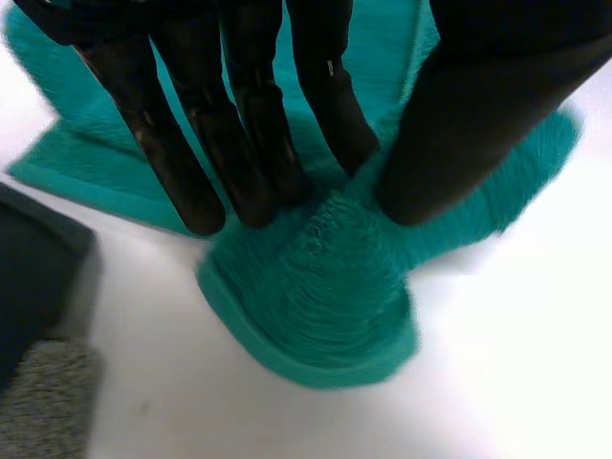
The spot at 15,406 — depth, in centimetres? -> Maybe 13.3 centimetres.
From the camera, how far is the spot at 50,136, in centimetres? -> Somewhere near 25.2 centimetres.
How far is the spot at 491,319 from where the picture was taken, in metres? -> The spot at 491,319 sits about 0.153 metres away.
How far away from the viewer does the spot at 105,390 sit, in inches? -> The depth is 6.3 inches.
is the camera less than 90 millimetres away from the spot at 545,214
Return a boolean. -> false
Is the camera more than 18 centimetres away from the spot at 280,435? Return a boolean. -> false
